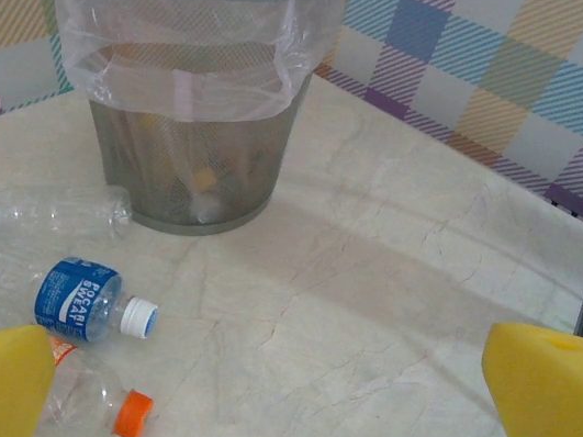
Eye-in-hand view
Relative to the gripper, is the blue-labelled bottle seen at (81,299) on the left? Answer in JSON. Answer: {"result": true}
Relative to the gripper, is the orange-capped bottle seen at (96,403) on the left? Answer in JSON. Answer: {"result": true}
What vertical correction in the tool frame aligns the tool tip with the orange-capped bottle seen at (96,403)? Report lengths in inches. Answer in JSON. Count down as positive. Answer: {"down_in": 8.1}
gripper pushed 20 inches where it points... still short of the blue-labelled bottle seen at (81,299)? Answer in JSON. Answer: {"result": false}
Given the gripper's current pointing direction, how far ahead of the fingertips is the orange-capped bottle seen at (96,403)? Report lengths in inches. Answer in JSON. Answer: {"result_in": 5.5}
